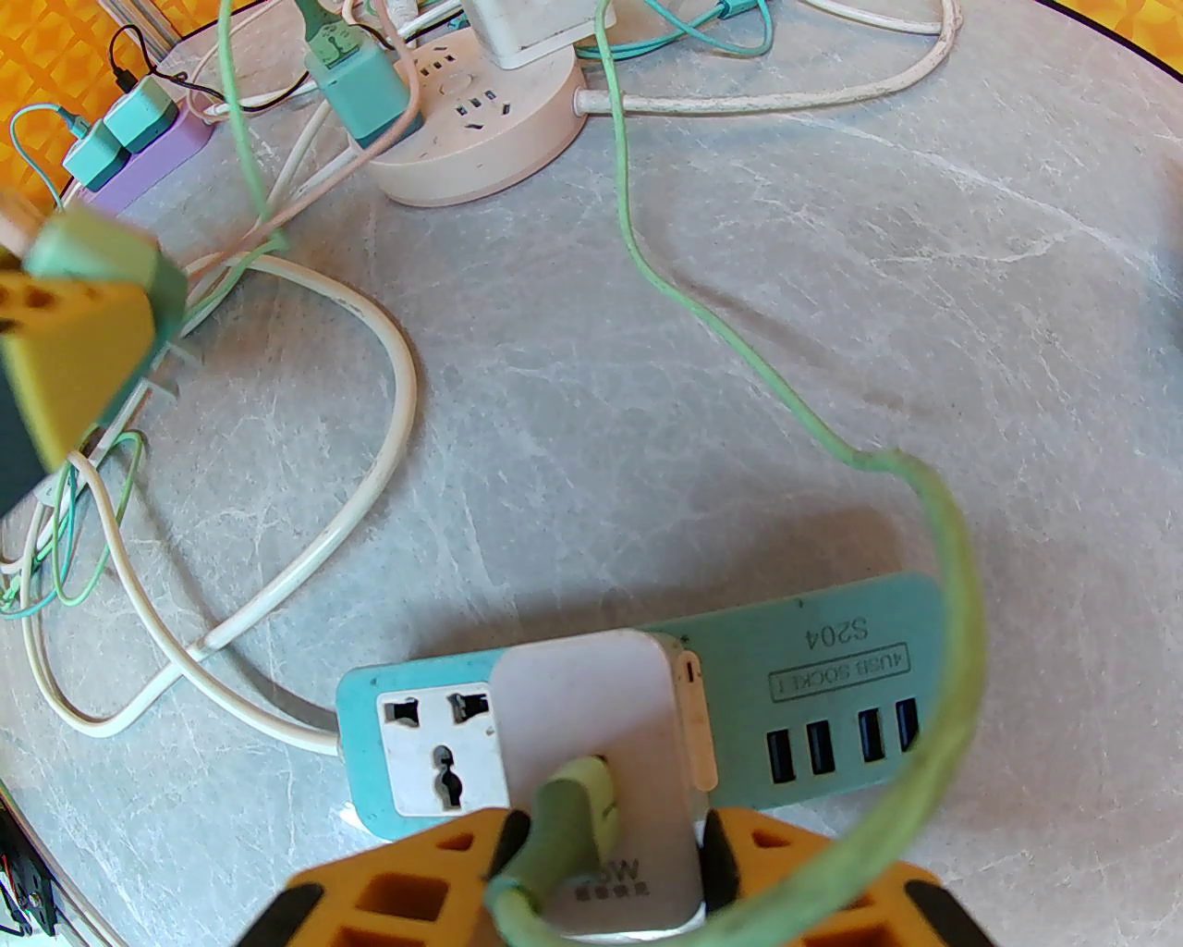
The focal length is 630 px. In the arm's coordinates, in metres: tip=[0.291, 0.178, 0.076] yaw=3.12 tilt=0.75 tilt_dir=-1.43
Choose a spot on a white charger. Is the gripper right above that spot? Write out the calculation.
White charger: at (592, 703)
Going straight down, the gripper lands at: (612, 816)
Error right in the picture ≈ -0.002 m
Error up in the picture ≈ 0.020 m
Picture right, in the arm's axes = (cos(yaw), sin(yaw)) = (cos(3.12), sin(3.12)) = (-1.000, 0.022)
Picture up, in the arm's axes = (-sin(yaw), cos(yaw)) = (-0.022, -1.000)
Move = error right * picture right + error up * picture up = -0.002 * (-1.000, 0.022) + 0.020 * (-0.022, -1.000) = (0.002, -0.020) m
Target = tip + move = (0.291, 0.178) + (0.002, -0.020) = (0.293, 0.158) m
Distance to move = sqrt(0.002^2 + (-0.020)^2) = 0.02010 m
Lined up (within 0.02 m)? 0.02010 >= 0.02, so no
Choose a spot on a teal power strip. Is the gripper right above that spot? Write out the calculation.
Teal power strip: at (832, 665)
Going straight down, the gripper lands at: (612, 816)
Error right in the picture ≈ 0.044 m
Error up in the picture ≈ 0.023 m
Picture right, in the arm's axes = (cos(yaw), sin(yaw)) = (cos(3.12), sin(3.12)) = (-1.000, 0.022)
Picture up, in the arm's axes = (-sin(yaw), cos(yaw)) = (-0.022, -1.000)
Move = error right * picture right + error up * picture up = 0.044 * (-1.000, 0.022) + 0.023 * (-0.022, -1.000) = (-0.045, -0.022) m
Target = tip + move = (0.291, 0.178) + (-0.045, -0.022) = (0.246, 0.156) m
Distance to move = sqrt((-0.045)^2 + (-0.022)^2) = 0.050 m
Lined up (within 0.02 m)? 0.050 >= 0.02, so no
